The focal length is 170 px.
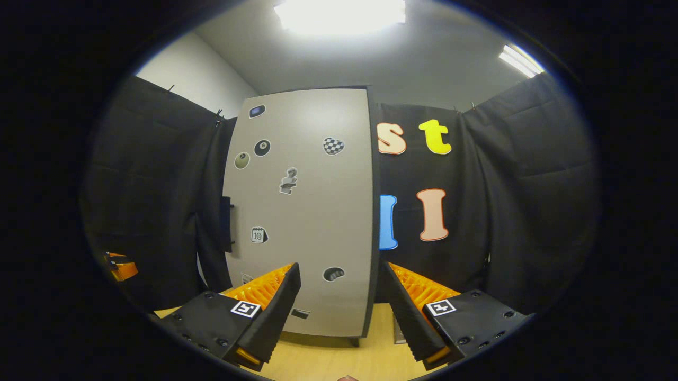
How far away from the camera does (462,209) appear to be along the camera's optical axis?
0.697 metres

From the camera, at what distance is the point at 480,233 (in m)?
0.601

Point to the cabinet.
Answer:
(302, 212)

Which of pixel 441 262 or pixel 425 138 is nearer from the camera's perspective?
pixel 441 262

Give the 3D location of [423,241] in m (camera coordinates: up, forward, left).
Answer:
(-0.266, 0.724, -0.413)

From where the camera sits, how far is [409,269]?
0.709 m

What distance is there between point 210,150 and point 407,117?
3.790 ft

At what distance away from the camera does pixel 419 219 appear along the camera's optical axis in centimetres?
75.0

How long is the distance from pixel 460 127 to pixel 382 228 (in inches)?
34.40

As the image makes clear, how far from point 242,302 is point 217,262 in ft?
2.983

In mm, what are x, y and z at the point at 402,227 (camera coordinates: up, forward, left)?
(-186, 757, -303)

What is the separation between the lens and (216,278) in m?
0.632

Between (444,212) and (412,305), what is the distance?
818 millimetres

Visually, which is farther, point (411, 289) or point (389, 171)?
point (389, 171)

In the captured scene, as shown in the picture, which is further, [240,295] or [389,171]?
[389,171]

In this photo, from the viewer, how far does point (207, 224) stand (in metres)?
0.684

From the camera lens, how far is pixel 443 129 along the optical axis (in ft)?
2.682

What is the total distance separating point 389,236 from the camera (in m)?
0.756
